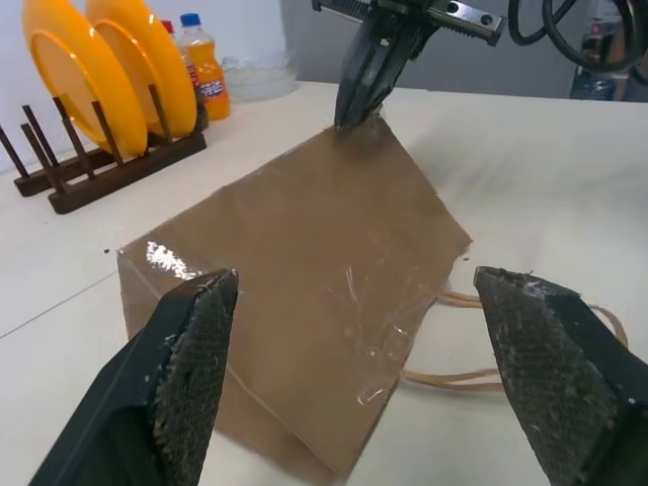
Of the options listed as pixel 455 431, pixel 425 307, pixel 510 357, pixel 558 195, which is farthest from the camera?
pixel 558 195

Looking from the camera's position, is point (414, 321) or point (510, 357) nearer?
point (510, 357)

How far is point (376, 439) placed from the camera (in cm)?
17.4

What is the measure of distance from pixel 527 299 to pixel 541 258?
222 millimetres

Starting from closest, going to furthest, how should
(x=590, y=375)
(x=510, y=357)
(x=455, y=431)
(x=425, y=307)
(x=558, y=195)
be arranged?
(x=590, y=375) < (x=510, y=357) < (x=455, y=431) < (x=425, y=307) < (x=558, y=195)

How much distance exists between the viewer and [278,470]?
170 mm

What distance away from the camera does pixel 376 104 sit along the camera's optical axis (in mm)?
252

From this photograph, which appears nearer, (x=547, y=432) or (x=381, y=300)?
(x=547, y=432)

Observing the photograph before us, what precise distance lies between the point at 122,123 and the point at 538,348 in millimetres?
482

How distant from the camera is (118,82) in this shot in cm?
41.9

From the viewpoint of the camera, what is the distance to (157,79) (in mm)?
475

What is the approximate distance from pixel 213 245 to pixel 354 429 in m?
0.103

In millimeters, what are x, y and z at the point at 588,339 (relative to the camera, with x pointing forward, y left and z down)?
(66, -44, 15)

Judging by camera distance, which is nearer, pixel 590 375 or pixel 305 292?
pixel 590 375

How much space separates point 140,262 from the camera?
0.487ft

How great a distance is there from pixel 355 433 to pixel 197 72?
1.907 ft

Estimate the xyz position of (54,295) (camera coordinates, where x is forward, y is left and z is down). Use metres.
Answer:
(0.295, 0.198, 0.036)

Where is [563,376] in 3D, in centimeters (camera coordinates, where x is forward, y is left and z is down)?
(6.7, -4.1, 2.2)

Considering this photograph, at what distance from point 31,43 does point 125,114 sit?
134 mm

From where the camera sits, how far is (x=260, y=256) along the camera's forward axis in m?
0.186

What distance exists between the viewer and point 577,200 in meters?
0.334

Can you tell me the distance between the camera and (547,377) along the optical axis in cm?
7.1

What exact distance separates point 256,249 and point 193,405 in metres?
0.118
